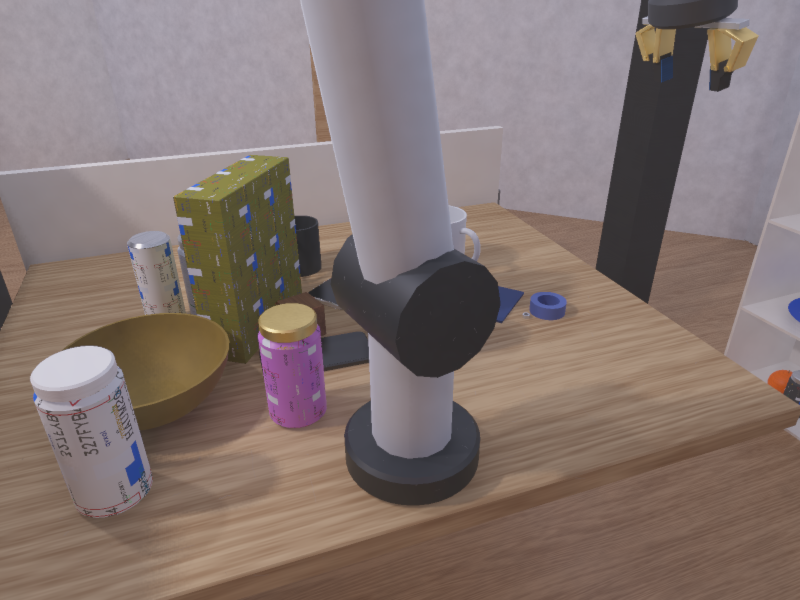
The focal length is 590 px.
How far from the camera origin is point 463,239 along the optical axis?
3.116ft

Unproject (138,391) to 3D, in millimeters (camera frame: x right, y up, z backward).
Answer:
(-310, -108, -694)

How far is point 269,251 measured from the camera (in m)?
0.774

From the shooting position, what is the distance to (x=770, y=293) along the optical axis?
163.9cm

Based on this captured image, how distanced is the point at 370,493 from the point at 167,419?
0.228m

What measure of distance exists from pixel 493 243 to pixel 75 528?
78.7cm

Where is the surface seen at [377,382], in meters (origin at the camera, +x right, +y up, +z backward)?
(-0.020, -0.074, -0.528)

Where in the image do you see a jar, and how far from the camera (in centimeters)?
(292, 365), 59.4 centimeters

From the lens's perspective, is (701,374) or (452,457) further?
(701,374)

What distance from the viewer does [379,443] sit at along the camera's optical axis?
0.563 meters

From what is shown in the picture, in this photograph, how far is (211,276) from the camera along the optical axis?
0.695 metres

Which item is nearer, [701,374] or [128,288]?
[701,374]

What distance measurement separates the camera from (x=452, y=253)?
464 mm

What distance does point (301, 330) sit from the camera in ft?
1.913

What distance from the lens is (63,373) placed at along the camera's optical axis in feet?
1.576

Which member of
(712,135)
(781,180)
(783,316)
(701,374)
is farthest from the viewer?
(712,135)

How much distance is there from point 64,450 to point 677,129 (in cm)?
172.4

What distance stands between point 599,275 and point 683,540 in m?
0.693
